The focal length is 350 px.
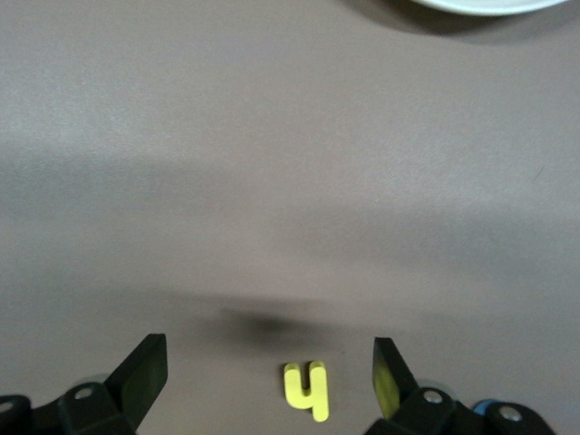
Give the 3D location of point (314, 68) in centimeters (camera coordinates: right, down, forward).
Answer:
(1.1, -8.0, 18.3)

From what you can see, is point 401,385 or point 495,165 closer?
point 401,385

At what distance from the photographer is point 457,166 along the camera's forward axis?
0.193 meters

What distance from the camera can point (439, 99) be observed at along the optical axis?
0.188 metres

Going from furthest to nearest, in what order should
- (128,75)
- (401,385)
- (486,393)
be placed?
(486,393) > (128,75) > (401,385)

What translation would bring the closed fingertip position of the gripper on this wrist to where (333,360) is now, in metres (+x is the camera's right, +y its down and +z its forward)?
(0.034, 0.018, 0.039)

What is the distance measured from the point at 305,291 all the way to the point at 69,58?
0.174 meters

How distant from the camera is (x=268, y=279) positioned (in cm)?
19.6

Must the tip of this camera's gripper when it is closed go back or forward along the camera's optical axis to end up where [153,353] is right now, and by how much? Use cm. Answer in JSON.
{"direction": "back", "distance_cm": 2.8}

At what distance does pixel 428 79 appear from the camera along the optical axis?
18.6 cm

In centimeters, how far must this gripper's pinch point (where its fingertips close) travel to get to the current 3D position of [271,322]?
3.5

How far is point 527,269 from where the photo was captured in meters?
0.202

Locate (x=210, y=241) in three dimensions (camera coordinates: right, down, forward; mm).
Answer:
(-45, 11, 192)

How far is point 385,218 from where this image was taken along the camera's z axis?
0.195 meters

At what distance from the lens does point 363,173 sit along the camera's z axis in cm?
19.1

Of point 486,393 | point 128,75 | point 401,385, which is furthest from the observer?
point 486,393

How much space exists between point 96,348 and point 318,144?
0.552ft

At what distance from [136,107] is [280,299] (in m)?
0.128

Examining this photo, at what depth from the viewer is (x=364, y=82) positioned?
185 mm

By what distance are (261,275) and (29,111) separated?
0.148 m

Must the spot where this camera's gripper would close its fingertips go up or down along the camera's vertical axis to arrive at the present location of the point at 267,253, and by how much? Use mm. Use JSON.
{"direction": "up", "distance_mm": 45}

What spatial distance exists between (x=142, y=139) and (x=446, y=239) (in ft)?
0.572

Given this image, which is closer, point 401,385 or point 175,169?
point 401,385

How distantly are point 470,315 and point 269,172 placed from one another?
14.2cm

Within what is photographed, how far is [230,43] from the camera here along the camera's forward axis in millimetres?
180

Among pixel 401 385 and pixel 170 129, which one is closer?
pixel 401 385

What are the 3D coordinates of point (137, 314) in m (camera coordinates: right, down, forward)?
(-0.087, 0.052, 0.195)
